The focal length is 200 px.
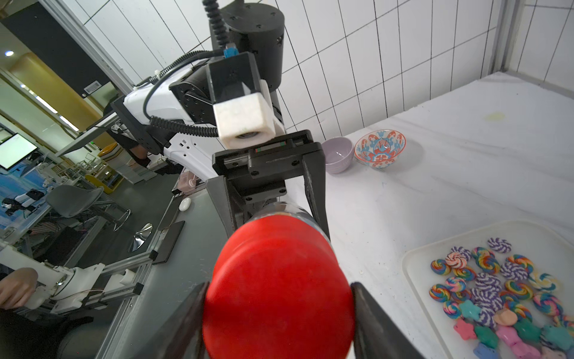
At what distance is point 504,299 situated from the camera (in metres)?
0.287

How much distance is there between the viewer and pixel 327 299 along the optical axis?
0.078 m

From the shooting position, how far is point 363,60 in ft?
1.965

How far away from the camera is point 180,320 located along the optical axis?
0.070 m

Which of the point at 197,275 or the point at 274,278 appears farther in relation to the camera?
the point at 197,275

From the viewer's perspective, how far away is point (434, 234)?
1.272 feet

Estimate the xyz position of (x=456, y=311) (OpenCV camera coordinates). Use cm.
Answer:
(26.8, 18.6, 30.2)

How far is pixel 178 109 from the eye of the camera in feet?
0.992

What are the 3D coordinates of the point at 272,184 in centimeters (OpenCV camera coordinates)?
(-0.7, 0.5, 22.5)

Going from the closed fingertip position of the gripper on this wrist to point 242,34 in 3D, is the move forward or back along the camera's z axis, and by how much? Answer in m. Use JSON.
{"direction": "forward", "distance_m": 0.087}

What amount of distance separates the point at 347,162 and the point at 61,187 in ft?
9.352

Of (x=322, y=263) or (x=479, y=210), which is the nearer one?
(x=322, y=263)

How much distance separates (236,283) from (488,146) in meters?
0.623

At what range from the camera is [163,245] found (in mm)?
749

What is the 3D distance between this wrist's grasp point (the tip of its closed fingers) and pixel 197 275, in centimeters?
59.3

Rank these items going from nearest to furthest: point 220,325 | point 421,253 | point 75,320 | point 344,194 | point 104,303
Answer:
point 220,325, point 421,253, point 344,194, point 104,303, point 75,320

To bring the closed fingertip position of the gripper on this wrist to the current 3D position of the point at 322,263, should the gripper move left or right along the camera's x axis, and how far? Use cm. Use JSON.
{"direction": "right", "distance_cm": 1.7}

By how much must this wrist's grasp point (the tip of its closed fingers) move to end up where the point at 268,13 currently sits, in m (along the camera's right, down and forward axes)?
(-0.011, -0.202, 0.101)

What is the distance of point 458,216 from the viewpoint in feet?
1.274

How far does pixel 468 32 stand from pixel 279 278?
0.833 metres

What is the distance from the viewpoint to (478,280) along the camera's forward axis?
0.313m

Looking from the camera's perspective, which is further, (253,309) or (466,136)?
(466,136)

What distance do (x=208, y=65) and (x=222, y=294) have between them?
0.120 meters

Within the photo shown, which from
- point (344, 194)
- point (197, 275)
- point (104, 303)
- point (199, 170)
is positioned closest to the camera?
point (199, 170)

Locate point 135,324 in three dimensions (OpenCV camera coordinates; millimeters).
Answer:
(-410, 388, 576)

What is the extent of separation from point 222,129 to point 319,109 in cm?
62.9

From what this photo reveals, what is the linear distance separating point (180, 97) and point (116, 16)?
1.619ft
